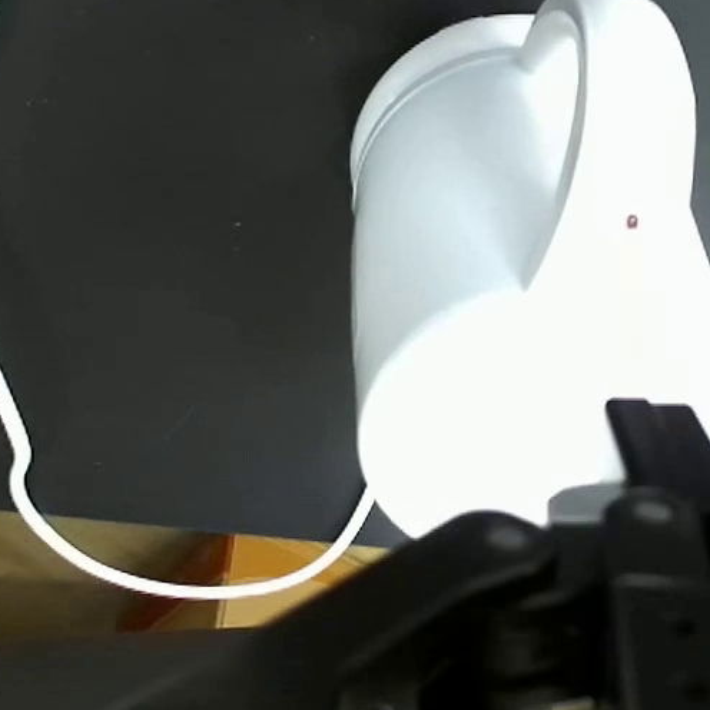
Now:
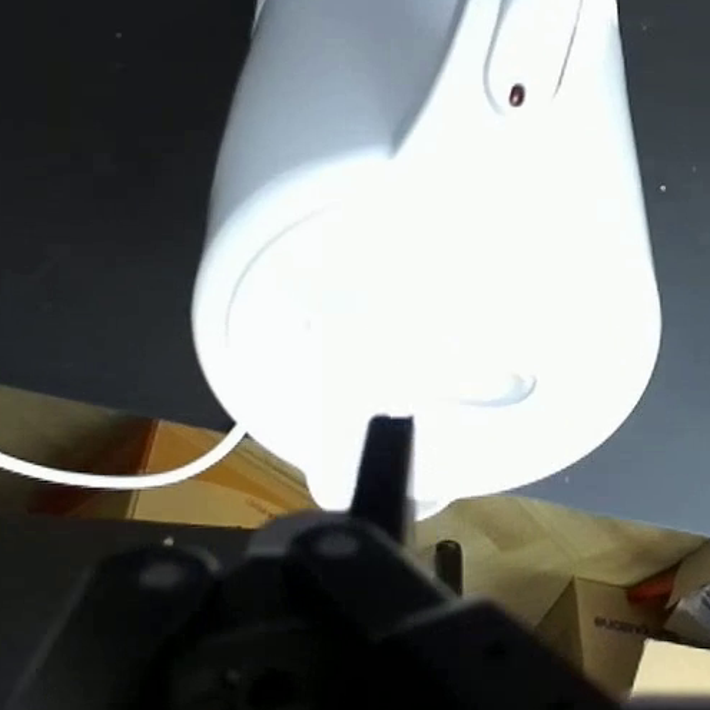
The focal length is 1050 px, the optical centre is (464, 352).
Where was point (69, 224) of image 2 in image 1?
[200, 381]
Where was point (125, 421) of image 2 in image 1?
[204, 527]
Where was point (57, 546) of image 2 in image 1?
[176, 659]
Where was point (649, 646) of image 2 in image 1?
out of view
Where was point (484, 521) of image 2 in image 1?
hidden
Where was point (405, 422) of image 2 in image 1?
moved
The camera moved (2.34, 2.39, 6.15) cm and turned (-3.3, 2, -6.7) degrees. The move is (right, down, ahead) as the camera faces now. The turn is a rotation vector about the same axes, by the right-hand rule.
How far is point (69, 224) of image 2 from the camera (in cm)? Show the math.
In image 1: (200, 381)
Lens distortion: small
Without the rotation = (200, 381) rotated by (3.3, -2, 6.7) degrees = (162, 287)
Shift in x = 162 − 69 = 93 px
Pixels from centre = 162 − 464 = -302 px
Depth = (focal length × move right − pixels from centre × move ahead) / shift = (1050 × 2.34 − (-302) × 6.15) / 93 = (2457 − (-1857.3)) / 93 = 4314.3 / 93 = 46.4 cm
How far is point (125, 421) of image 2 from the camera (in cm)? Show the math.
In image 1: (204, 527)
Lens distortion: small
Without the rotation = (204, 527) rotated by (3.3, -2, 6.7) degrees = (152, 433)
Shift in x = 152 − 125 = 27 px
Pixels from centre = 152 − 464 = -312 px
Depth = (focal length × move right − pixels from centre × move ahead) / shift = (1050 × 2.34 − (-312) × 6.15) / 27 = (2457 − (-1918.8)) / 27 = 4375.8 / 27 = 162.1 cm
